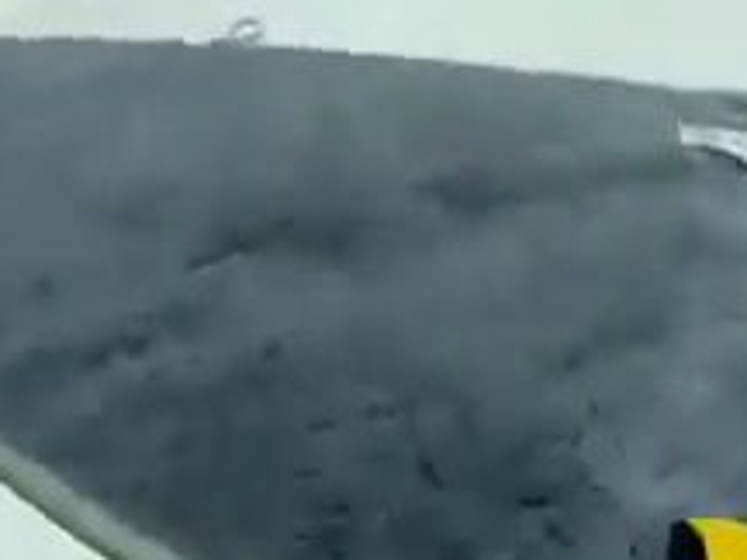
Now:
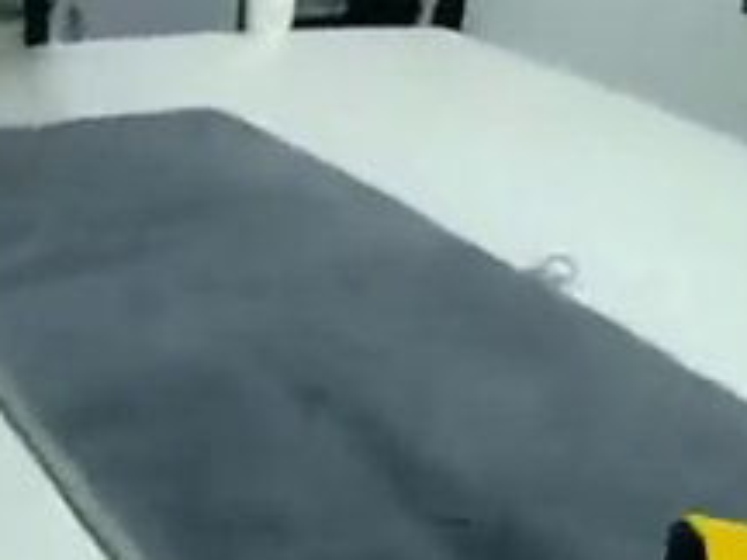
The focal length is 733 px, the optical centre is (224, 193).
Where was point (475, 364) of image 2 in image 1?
[162, 109]
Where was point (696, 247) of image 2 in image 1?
out of view
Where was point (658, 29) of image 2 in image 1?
out of view
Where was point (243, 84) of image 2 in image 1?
out of view
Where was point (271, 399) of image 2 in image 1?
out of view
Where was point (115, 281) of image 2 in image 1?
out of view
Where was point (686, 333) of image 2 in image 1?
[394, 31]
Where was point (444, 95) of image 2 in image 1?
out of view
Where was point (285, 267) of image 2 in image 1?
out of view
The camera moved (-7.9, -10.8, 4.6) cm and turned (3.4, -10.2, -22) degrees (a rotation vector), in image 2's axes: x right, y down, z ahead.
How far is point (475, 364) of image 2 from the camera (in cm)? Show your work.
Match in image 1: (162, 109)
Lens distortion: too large to triangulate
Estimated depth ≈ 35.8 cm
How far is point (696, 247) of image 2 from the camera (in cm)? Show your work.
Match in image 1: out of view, so can't triangulate
Estimated depth ≈ 53.1 cm
